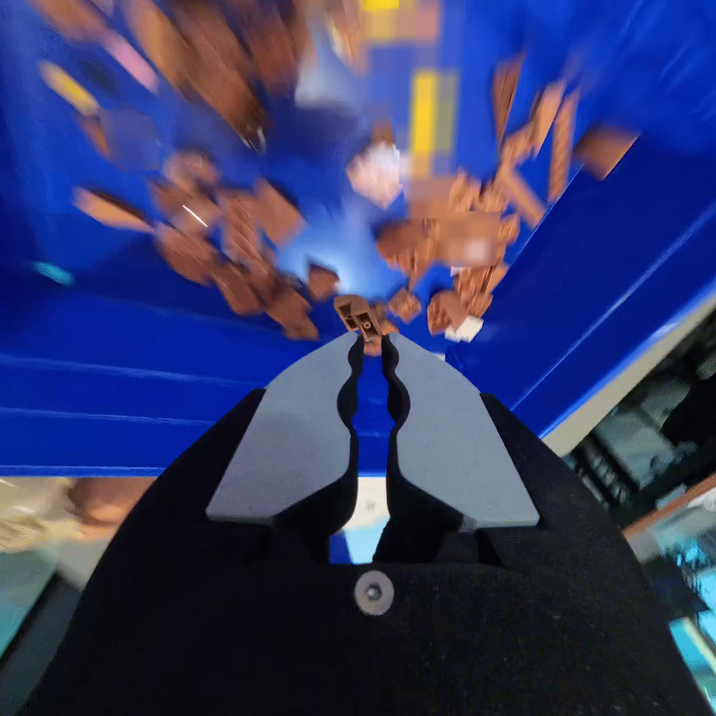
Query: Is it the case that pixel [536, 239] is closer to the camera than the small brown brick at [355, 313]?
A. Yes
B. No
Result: B
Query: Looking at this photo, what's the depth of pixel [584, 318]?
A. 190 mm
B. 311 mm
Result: A
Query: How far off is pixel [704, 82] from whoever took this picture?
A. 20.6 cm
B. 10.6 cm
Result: B
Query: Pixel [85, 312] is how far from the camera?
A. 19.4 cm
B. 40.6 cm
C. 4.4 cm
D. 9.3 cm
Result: A
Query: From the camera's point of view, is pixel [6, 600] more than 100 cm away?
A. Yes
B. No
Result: A
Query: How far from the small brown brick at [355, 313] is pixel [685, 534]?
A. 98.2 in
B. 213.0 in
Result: A
